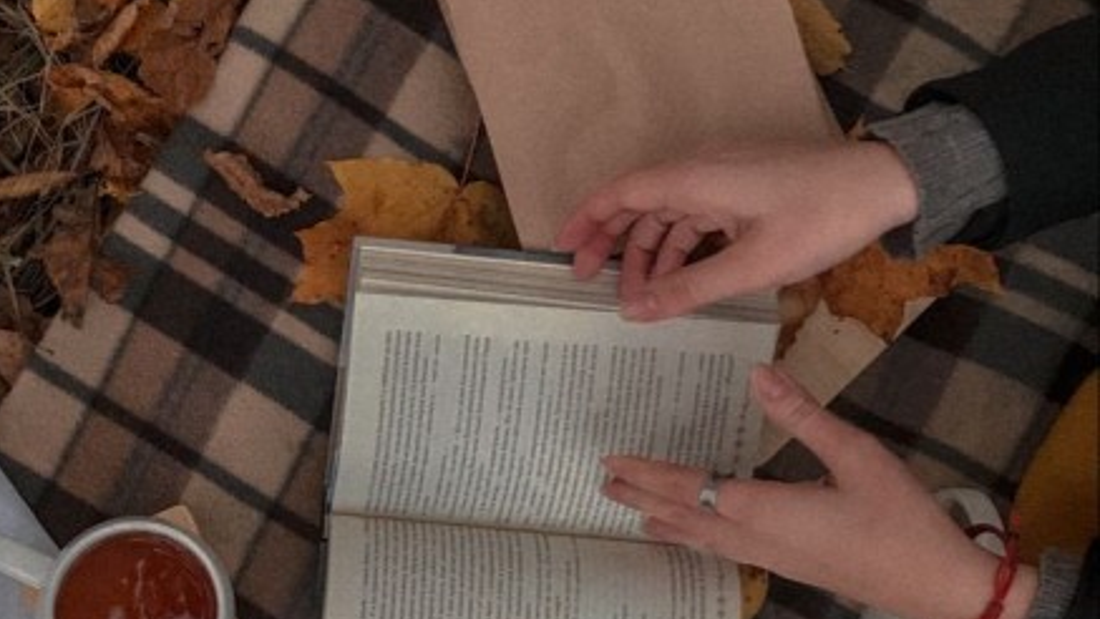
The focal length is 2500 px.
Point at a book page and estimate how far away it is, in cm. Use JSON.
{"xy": [532, 408], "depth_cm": 120.5}
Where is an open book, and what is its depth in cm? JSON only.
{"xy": [524, 537], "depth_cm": 120.2}
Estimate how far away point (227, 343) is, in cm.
122.9
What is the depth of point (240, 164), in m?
1.223
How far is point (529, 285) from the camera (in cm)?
120.1
